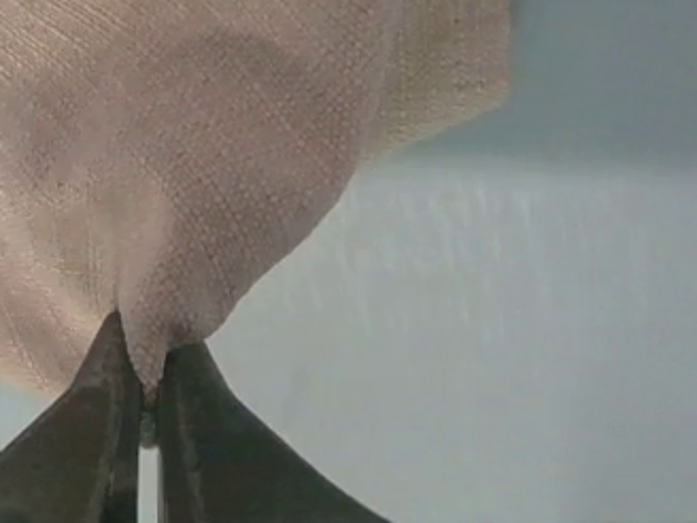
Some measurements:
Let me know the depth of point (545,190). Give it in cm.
16.4 cm
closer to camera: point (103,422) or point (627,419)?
point (103,422)
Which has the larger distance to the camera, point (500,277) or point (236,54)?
point (500,277)
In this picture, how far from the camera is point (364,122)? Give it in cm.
14.6 cm
